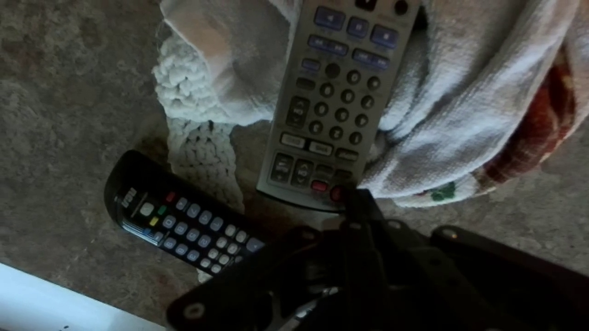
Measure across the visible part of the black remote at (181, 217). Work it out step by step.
Actual size: about 4.5 cm
Endpoints: (162, 249), (198, 190)
Size in the image = sqrt((198 - 162)^2 + (249 - 190)^2) = 69 px
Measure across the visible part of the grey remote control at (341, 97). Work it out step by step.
Actual size: about 4.8 cm
Endpoints: (283, 79), (383, 110)
Size in the image = sqrt((383 - 283)^2 + (110 - 79)^2) = 105 px
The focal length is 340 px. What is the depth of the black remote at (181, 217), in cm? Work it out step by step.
Depth = focal length * actual size / size in the image = 340 * 4.5 / 69 = 22.2 cm
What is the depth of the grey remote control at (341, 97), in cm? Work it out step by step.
Depth = focal length * actual size / size in the image = 340 * 4.8 / 105 = 15.5 cm
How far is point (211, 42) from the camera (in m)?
0.16
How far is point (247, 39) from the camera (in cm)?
16.6
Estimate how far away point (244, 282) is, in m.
0.10
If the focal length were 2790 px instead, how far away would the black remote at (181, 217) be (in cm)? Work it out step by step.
Depth = focal length * actual size / size in the image = 2790 * 4.5 / 69 = 182.0 cm
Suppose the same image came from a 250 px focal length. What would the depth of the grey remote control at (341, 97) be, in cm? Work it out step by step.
Depth = focal length * actual size / size in the image = 250 * 4.8 / 105 = 11.4 cm
